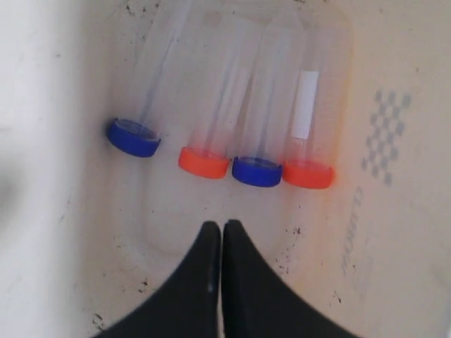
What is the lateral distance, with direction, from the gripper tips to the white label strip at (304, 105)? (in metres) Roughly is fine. 0.06 metres to the right
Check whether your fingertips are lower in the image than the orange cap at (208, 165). yes
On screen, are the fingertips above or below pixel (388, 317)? above
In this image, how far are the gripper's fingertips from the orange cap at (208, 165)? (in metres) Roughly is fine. 0.11 metres
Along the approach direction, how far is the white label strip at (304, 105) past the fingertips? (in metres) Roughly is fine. 0.14 metres
